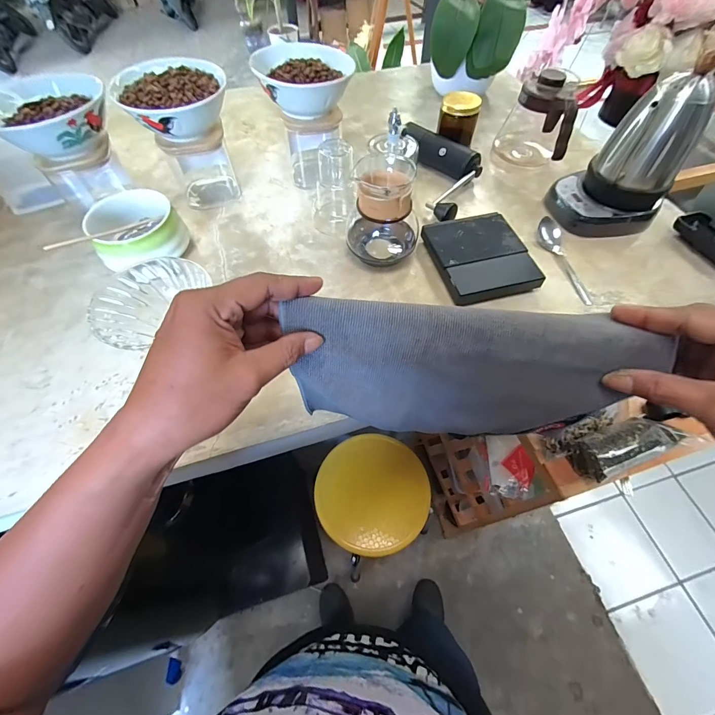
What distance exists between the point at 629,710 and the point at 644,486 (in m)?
0.815

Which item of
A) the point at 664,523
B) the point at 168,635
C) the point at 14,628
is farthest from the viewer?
the point at 664,523

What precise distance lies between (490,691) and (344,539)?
2.479ft

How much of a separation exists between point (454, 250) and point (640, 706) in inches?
61.13

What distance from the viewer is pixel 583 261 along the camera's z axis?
55.0 centimetres

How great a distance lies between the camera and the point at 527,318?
0.264 metres

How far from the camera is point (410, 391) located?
30.6cm

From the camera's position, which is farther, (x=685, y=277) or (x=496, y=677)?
(x=496, y=677)

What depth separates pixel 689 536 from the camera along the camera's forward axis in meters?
1.332

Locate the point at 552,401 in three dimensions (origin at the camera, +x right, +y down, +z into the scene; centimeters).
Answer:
(16.8, 3.8, 29.9)

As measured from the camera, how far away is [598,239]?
58.2cm

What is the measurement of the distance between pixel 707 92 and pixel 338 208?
0.511 metres

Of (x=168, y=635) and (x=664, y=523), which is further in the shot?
(x=664, y=523)

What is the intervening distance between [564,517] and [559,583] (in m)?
0.246

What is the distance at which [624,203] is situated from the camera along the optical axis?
1.831 feet

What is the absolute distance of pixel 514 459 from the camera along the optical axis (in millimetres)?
732

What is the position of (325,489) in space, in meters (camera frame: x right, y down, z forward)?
(-0.089, 0.365, 0.961)

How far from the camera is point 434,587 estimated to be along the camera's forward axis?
1.174 m

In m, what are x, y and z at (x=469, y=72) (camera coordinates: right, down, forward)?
(0.237, -0.602, 0.732)

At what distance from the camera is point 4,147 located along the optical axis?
53.9cm

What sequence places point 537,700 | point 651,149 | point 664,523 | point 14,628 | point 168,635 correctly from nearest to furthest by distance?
1. point 14,628
2. point 651,149
3. point 168,635
4. point 537,700
5. point 664,523

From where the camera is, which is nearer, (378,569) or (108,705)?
(108,705)

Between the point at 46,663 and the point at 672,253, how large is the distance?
34.06 inches
